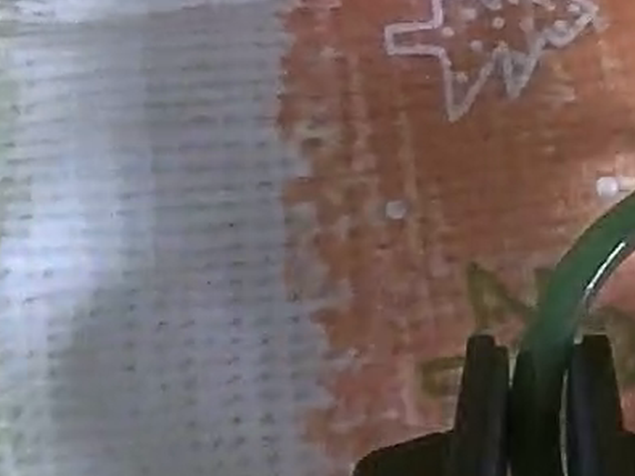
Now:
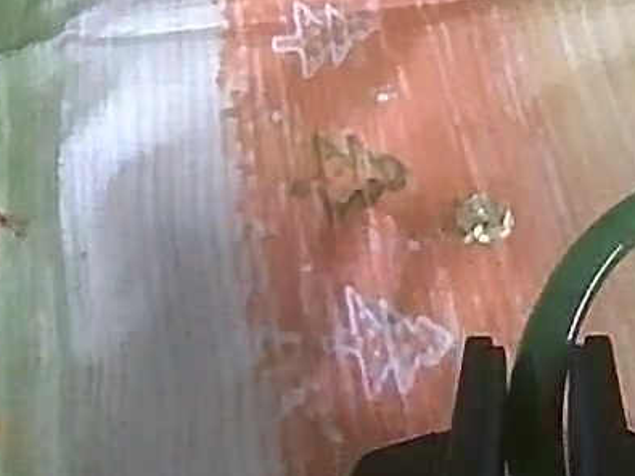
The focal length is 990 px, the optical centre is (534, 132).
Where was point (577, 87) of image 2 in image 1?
out of view
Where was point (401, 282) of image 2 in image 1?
out of view
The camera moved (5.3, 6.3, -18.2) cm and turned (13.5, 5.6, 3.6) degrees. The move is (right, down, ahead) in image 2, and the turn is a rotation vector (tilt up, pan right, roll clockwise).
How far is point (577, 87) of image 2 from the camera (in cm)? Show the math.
Same point in image 1: out of view, so can't triangulate
Depth by eye ≈ 36.8 cm
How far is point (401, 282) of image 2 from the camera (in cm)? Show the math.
Same point in image 1: out of view, so can't triangulate
Depth by eye ≈ 31.4 cm
